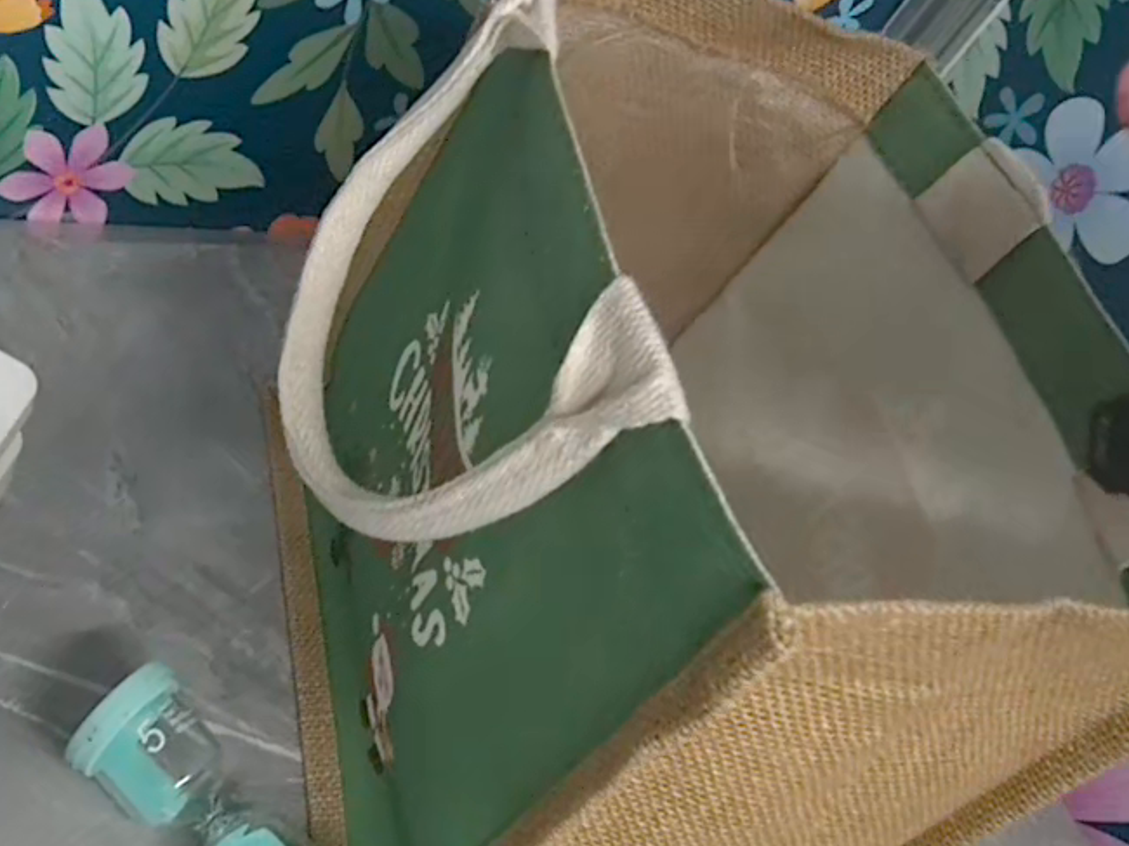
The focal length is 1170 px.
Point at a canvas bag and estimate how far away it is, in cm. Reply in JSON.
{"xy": [735, 619], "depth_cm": 24.7}
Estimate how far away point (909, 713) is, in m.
0.297
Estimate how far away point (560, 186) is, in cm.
30.1
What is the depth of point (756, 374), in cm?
49.4
